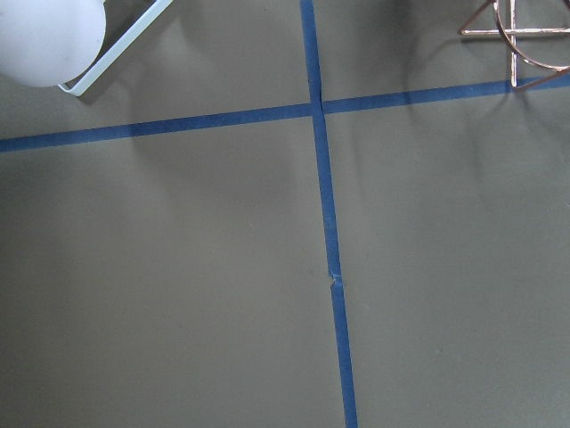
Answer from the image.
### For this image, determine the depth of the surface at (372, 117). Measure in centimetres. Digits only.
32.2

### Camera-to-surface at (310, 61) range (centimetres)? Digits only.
31.9

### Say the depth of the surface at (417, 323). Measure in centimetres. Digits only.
33.3

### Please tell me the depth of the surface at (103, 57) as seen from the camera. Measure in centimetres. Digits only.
31.3

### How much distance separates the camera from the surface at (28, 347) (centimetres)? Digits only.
33.7

